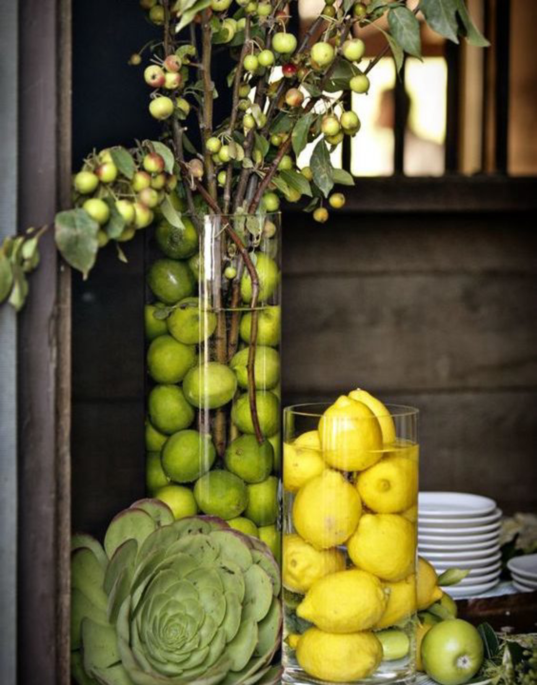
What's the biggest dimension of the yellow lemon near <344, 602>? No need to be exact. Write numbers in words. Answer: Nine centimetres.
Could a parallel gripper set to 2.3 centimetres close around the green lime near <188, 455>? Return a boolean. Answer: False
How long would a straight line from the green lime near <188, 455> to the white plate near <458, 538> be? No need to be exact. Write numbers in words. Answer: Fifty-four centimetres.
